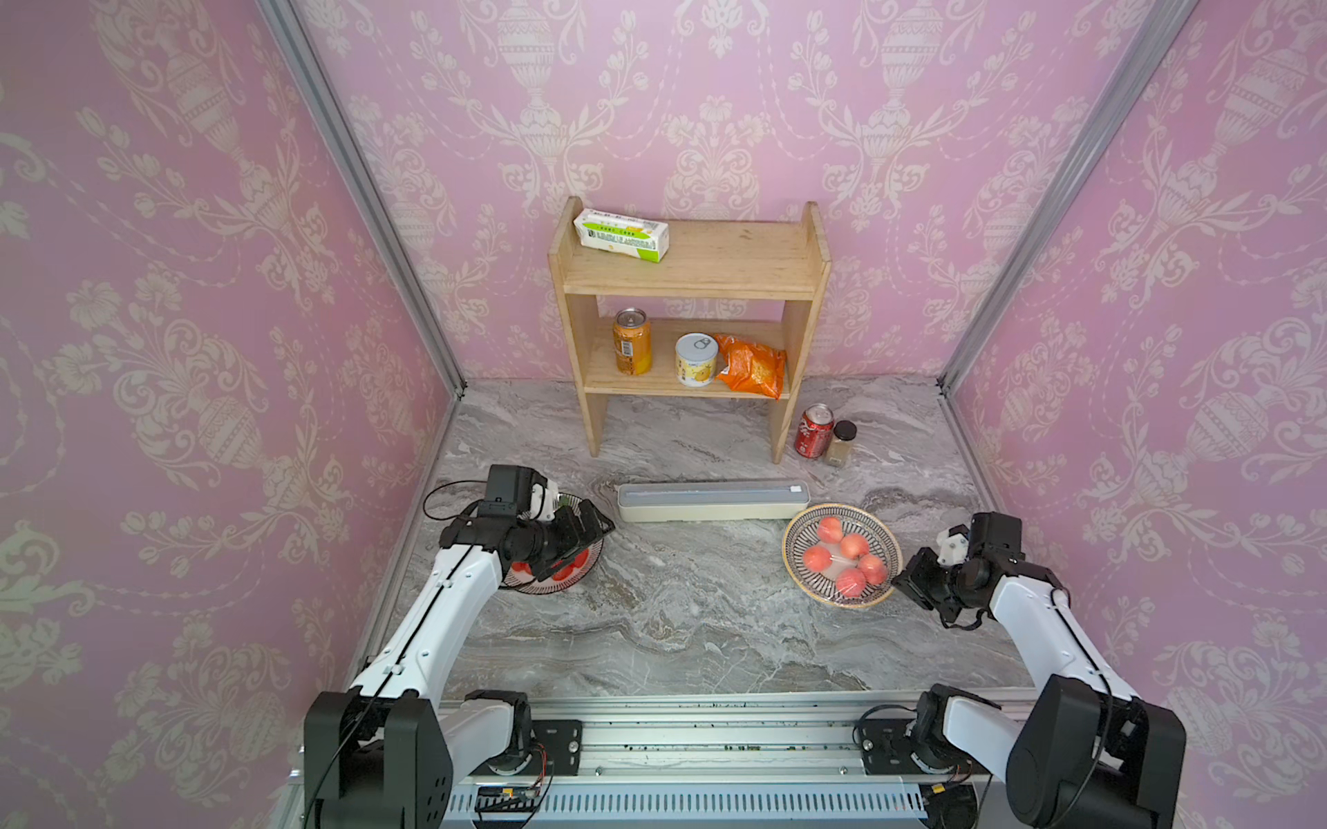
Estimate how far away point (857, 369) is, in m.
1.246
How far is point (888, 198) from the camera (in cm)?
91.7
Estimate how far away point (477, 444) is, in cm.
111.9
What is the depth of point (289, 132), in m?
0.739
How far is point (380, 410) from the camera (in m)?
0.965
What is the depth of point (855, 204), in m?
0.931
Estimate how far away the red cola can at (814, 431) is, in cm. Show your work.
Opposite edges: (805, 458), (823, 404)
Actual span ≈ 12.2 cm
Span in pixels = √((823 - 805)² + (458 - 404)²) = 57 px
Focal length ≈ 510 px
Distance = focal length × actual span / span in pixels = 510 × 12.2 / 57 = 109.2 cm
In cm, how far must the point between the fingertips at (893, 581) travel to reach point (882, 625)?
7.7
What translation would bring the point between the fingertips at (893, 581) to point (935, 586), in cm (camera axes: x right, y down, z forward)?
1.2, -2.7, -11.7
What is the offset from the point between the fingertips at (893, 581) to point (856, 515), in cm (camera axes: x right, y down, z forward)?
-2.7, -9.6, 9.9
